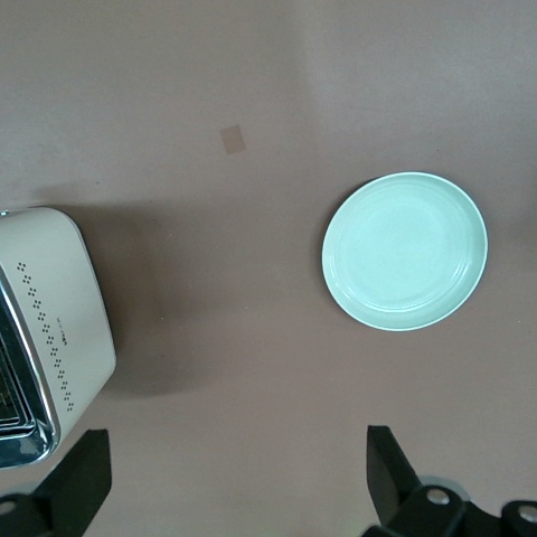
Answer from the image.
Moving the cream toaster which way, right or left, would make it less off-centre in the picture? Right
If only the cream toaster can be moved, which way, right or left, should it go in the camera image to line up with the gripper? Right
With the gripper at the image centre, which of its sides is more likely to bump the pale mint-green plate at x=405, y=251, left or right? Right
